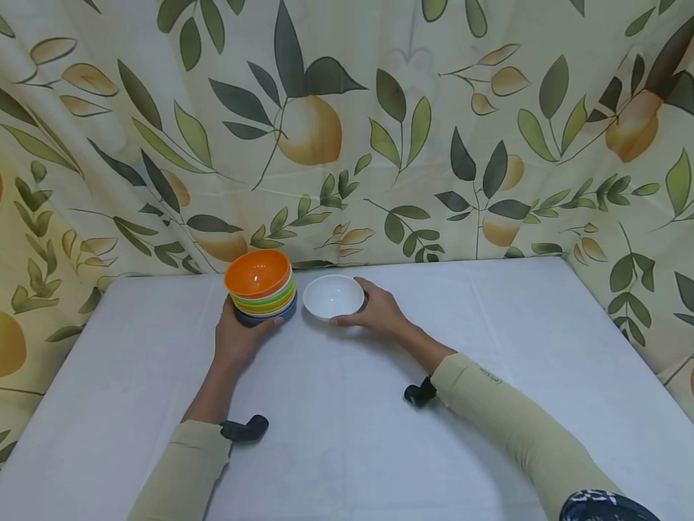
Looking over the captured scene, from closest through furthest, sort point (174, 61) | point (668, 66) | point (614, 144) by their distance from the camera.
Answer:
point (174, 61)
point (668, 66)
point (614, 144)

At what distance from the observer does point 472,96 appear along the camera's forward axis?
1.617ft

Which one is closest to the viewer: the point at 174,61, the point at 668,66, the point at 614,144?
the point at 174,61

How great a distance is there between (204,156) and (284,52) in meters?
0.20

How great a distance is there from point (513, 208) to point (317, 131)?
40.5 cm

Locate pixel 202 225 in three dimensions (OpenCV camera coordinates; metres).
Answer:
(-0.260, -0.069, 0.639)

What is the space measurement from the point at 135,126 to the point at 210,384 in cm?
41.9

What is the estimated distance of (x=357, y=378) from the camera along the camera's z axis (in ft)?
1.88

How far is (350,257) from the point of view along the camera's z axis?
743 mm

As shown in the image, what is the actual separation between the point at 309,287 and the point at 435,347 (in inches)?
10.23

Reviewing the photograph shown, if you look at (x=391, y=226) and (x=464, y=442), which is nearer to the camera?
(x=464, y=442)

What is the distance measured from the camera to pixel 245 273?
24.14 inches

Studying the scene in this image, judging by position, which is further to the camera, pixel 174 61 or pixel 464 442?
pixel 464 442

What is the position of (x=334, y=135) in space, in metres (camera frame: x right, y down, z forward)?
(-0.018, -0.212, 0.530)

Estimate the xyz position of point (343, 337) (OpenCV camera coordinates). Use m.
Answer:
(-0.005, 0.157, 0.639)

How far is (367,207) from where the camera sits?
635 millimetres

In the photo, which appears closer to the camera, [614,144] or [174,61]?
[174,61]

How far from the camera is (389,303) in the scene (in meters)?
0.58

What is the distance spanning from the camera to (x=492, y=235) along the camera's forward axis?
72.2cm

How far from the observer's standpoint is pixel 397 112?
0.51 metres

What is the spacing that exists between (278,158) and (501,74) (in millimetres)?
351

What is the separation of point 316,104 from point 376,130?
9.8 centimetres

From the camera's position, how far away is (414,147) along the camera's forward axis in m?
0.55
